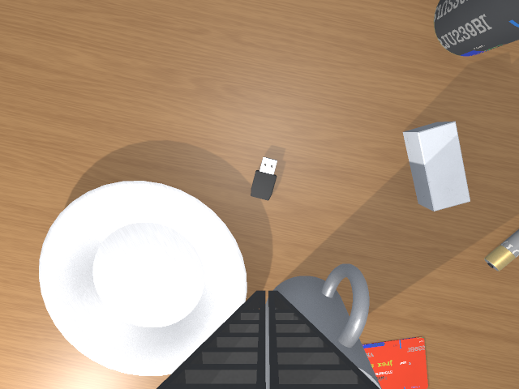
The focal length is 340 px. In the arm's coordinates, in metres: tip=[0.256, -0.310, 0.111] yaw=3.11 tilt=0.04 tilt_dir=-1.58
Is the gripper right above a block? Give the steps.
Block: pixel (437, 165)
Going straight down, the gripper lands at: (266, 201)
Error right in the picture ≈ 0.124 m
Error up in the picture ≈ 0.031 m
Picture right, in the arm's axes = (cos(yaw), sin(yaw)) = (cos(3.11), sin(3.11)) = (-1.000, 0.032)
Picture up, in the arm's axes = (-sin(yaw), cos(yaw)) = (-0.032, -1.000)
Move = error right * picture right + error up * picture up = 0.124 * (-1.000, 0.032) + 0.031 * (-0.032, -1.000) = (-0.125, -0.027) m
Target = tip + move = (0.256, -0.310) + (-0.125, -0.027) = (0.131, -0.337) m
Distance to move = sqrt((-0.125)^2 + (-0.027)^2) = 0.128 m
Lined up (within 0.02 m)? 0.128 >= 0.02, so no
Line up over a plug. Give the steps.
Plug: pixel (264, 179)
Going straight down, the gripper lands at: (266, 201)
Error right in the picture ≈ -0.002 m
Error up in the picture ≈ 0.019 m
Picture right, in the arm's axes = (cos(yaw), sin(yaw)) = (cos(3.11), sin(3.11)) = (-1.000, 0.032)
Picture up, in the arm's axes = (-sin(yaw), cos(yaw)) = (-0.032, -1.000)
Move = error right * picture right + error up * picture up = -0.002 * (-1.000, 0.032) + 0.019 * (-0.032, -1.000) = (0.001, -0.019) m
Target = tip + move = (0.256, -0.310) + (0.001, -0.019) = (0.257, -0.329) m
Distance to move = sqrt(0.001^2 + (-0.019)^2) = 0.019 m
Lined up before the move (within 0.02 m)? 0.019 < 0.02, so yes
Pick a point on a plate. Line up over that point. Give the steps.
Plate: pixel (139, 275)
Going straight down, the gripper lands at: (266, 201)
Error right in the picture ≈ -0.111 m
Error up in the picture ≈ -0.065 m
Picture right, in the arm's axes = (cos(yaw), sin(yaw)) = (cos(3.11), sin(3.11)) = (-1.000, 0.032)
Picture up, in the arm's axes = (-sin(yaw), cos(yaw)) = (-0.032, -1.000)
Move = error right * picture right + error up * picture up = -0.111 * (-1.000, 0.032) + (-0.065) * (-0.032, -1.000) = (0.113, 0.061) m
Target = tip + move = (0.256, -0.310) + (0.113, 0.061) = (0.369, -0.249) m
Distance to move = sqrt(0.113^2 + 0.061^2) = 0.128 m
Lined up before the move (within 0.02 m)? 0.128 >= 0.02, so no
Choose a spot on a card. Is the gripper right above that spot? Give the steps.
Card: pixel (399, 363)
Going straight down, the gripper lands at: (266, 201)
Error right in the picture ≈ 0.119 m
Error up in the picture ≈ -0.152 m
Picture right, in the arm's axes = (cos(yaw), sin(yaw)) = (cos(3.11), sin(3.11)) = (-1.000, 0.032)
Picture up, in the arm's axes = (-sin(yaw), cos(yaw)) = (-0.032, -1.000)
Move = error right * picture right + error up * picture up = 0.119 * (-1.000, 0.032) + (-0.152) * (-0.032, -1.000) = (-0.114, 0.156) m
Target = tip + move = (0.256, -0.310) + (-0.114, 0.156) = (0.142, -0.154) m
Distance to move = sqrt((-0.114)^2 + 0.156^2) = 0.193 m
Lined up (within 0.02 m)? 0.193 >= 0.02, so no
